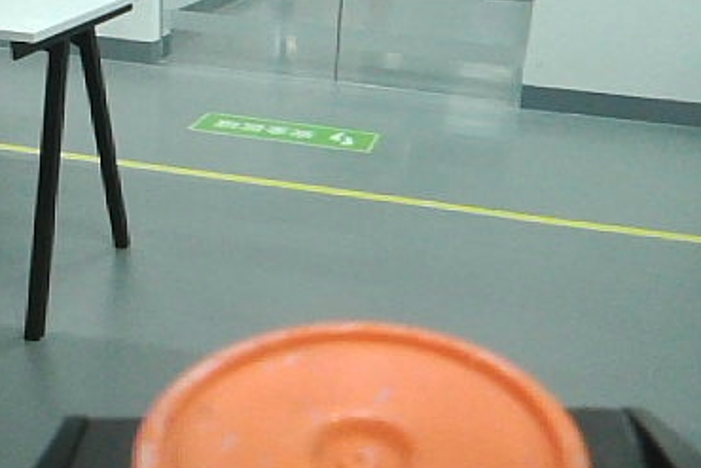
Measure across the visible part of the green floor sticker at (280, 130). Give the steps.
Physical span ~ 77.3 cm
Endpoints: (196, 120), (377, 143)
Span in the image = sqrt((377 - 196)**2 + (143 - 120)**2) = 182 px
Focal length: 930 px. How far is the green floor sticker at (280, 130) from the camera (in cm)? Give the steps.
Depth = focal length * physical span / span in the image = 930 * 77.3 / 182 = 395.0 cm
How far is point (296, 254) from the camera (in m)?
2.719
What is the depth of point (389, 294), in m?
2.515
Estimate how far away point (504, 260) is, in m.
2.779
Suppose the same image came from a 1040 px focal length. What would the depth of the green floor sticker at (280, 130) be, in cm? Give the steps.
Depth = focal length * physical span / span in the image = 1040 * 77.3 / 182 = 441.7 cm
